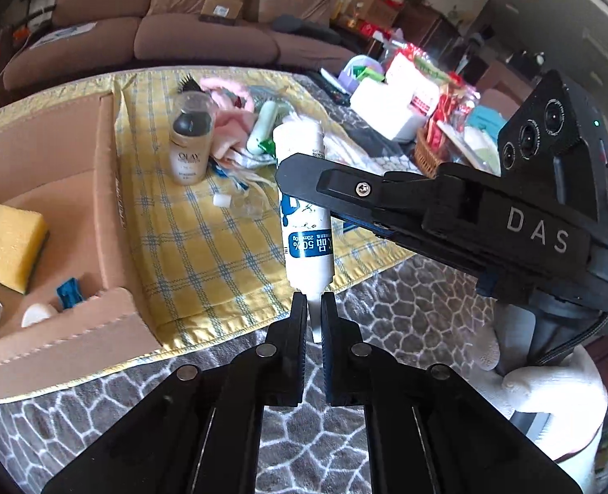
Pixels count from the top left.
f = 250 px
The Olay bottle at (189, 147) and the point at (194, 378): distance? (Unit: mm) Use a full sentence.

Going straight from the Olay bottle at (189, 147) to the point at (194, 378) covers 221 millimetres.

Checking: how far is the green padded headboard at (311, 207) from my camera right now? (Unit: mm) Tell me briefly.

I can't spot any green padded headboard.

Find an open cardboard box. Give the pixel, then the depth in mm.

(107, 176), 123 millimetres

Is the camera more than 66 millimetres away from the white tube at (308, 234)? Return a boolean.

True

Tell me the distance between the camera and the wicker basket. (Unit: mm) Use a full sentence.

The camera sees the wicker basket at a depth of 447 millimetres.

Give me the range from the camera to the point at (445, 382). (Unit: mm) Use a full sentence.

The camera sees the point at (445, 382) at a depth of 60 millimetres.

